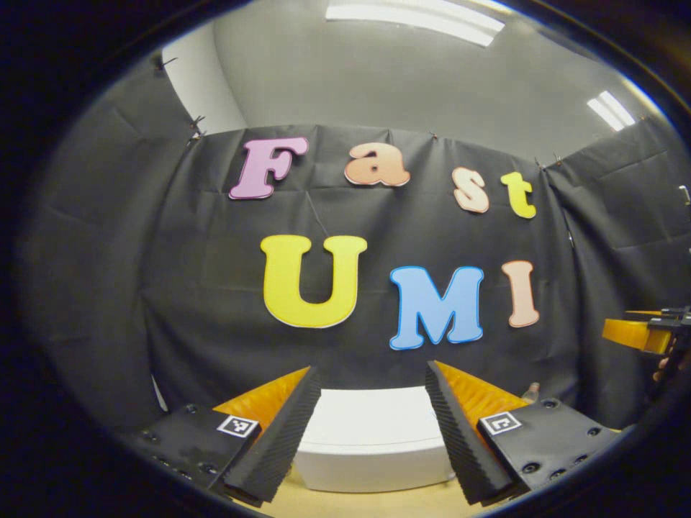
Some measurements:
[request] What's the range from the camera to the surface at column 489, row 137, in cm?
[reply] 171.6 cm
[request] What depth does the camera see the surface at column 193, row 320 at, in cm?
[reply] 63.8 cm
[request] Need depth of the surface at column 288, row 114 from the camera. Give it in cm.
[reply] 187.8 cm
